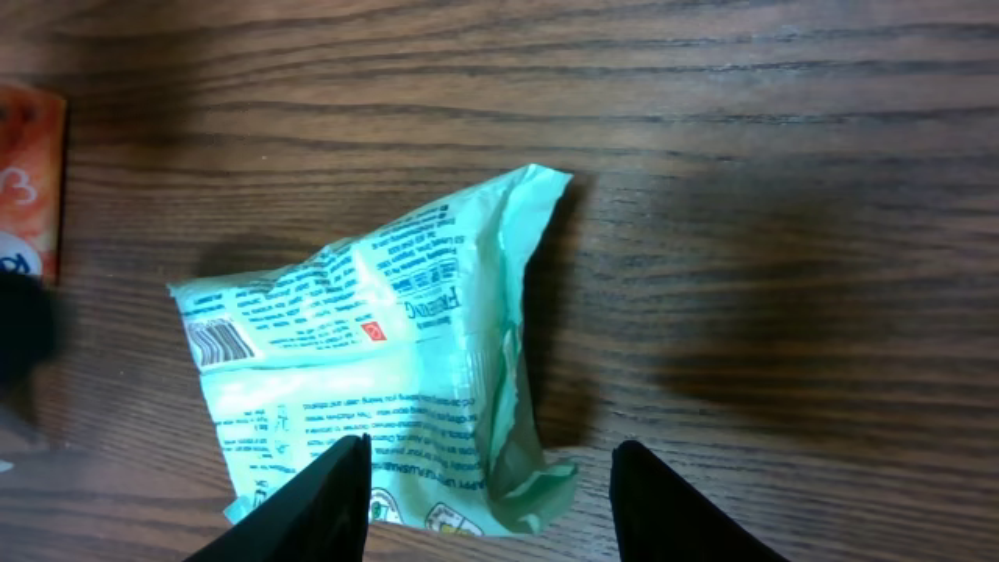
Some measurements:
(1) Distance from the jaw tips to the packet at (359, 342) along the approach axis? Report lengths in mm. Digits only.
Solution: 27
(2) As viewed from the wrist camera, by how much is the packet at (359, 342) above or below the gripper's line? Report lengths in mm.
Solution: up by 10
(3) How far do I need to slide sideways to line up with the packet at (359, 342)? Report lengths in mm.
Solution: left by 31
